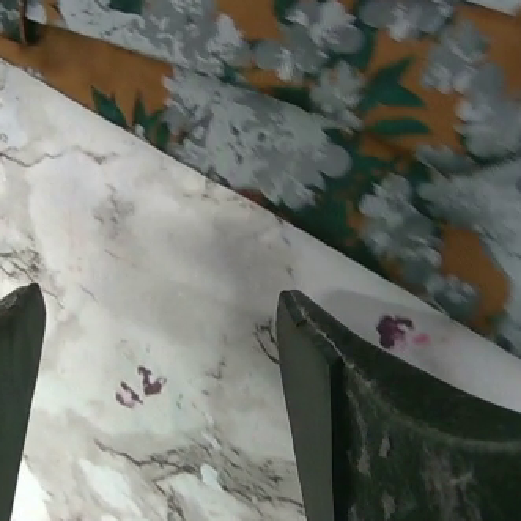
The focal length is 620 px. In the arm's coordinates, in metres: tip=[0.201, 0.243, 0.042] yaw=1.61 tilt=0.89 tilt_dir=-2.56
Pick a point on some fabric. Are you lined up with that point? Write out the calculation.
Fabric: pixel (454, 109)
Going straight down, the gripper lands at: (218, 280)
Gap right in the picture ≈ 0.062 m
Gap up in the picture ≈ 0.045 m
Picture right, in the arm's axes = (cos(yaw), sin(yaw)) = (cos(1.61), sin(1.61)) = (-0.039, 0.999)
Picture up, in the arm's axes = (-sin(yaw), cos(yaw)) = (-0.999, -0.039)
Move = gap right × picture right + gap up × picture up = 0.062 × (-0.039, 0.999) + 0.045 × (-0.999, -0.039) = (-0.047, 0.060) m
New position = tip + move = (0.201, 0.243) + (-0.047, 0.060) = (0.154, 0.303) m
Distance to move = √((-0.047)² + 0.060²) = 0.076 m
Lined up (within 0.02 m)? 0.076 ≥ 0.02, so no
